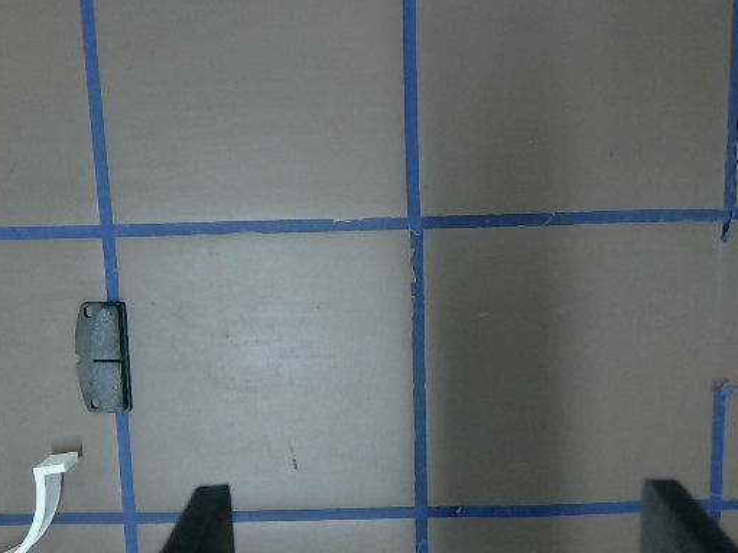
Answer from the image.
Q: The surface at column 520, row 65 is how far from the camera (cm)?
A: 49.8 centimetres
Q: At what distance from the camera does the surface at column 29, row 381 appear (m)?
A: 0.548 metres
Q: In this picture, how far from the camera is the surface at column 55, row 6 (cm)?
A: 50.0 centimetres
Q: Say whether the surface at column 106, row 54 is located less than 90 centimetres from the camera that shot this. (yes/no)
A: Yes
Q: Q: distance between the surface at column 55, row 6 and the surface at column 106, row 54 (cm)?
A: 5.1 centimetres
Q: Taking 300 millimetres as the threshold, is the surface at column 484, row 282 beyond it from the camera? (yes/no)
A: Yes
